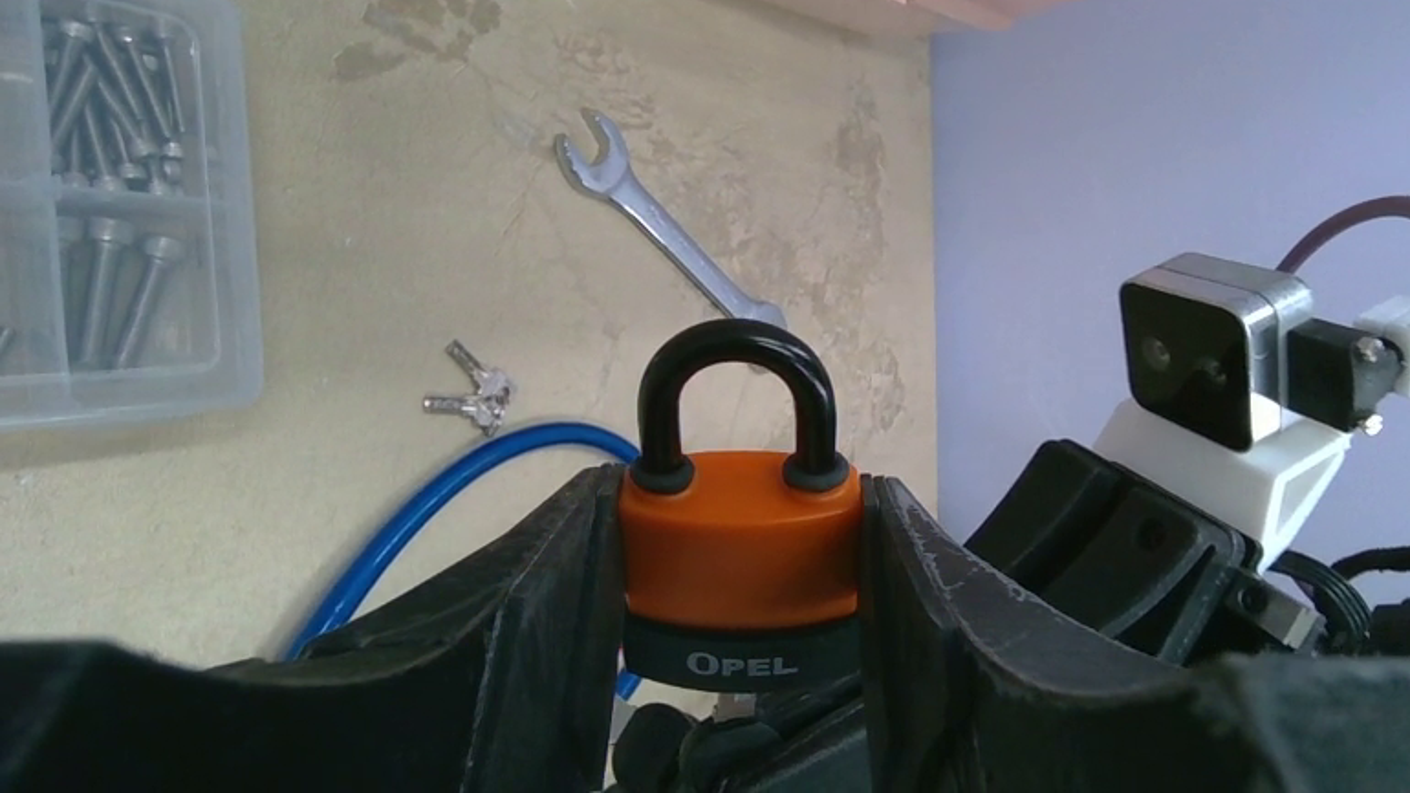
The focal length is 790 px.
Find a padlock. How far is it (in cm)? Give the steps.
Position in the image: (740, 519)
Opposite edges: (740, 321), (740, 691)
Size in pixels = 691 - 321 = 370 px
Actual size ≈ 6.0 cm
Distance = focal length × actual size / size in pixels = 790 × 6.0 / 370 = 12.8 cm
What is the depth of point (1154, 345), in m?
0.210
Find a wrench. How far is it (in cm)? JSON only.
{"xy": [601, 178], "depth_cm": 42.7}
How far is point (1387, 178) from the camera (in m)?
0.620
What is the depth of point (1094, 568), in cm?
18.4
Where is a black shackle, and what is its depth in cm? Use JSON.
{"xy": [751, 343], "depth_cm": 11.9}
